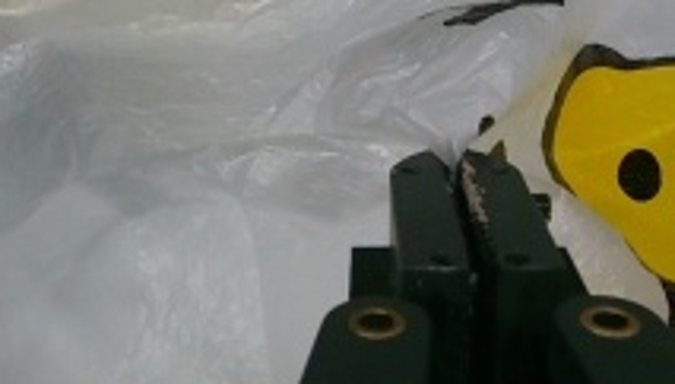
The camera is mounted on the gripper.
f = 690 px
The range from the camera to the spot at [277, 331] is 25.2 centimetres.
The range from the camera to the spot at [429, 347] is 6.8 centimetres.
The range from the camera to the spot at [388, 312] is 7.3 centimetres.
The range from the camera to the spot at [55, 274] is 29.3 centimetres.
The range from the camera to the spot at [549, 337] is 7.0 centimetres.
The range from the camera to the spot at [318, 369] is 6.4 centimetres.
